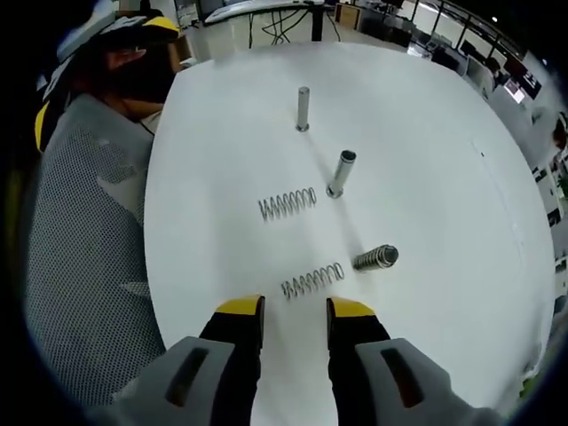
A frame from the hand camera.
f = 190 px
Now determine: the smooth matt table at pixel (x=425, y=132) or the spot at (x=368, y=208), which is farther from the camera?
smooth matt table at pixel (x=425, y=132)
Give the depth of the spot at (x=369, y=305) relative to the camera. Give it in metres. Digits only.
0.144
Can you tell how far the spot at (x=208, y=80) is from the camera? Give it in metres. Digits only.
0.281
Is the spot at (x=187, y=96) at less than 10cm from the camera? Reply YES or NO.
NO.
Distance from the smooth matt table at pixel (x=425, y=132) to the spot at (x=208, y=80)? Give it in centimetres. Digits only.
41.5
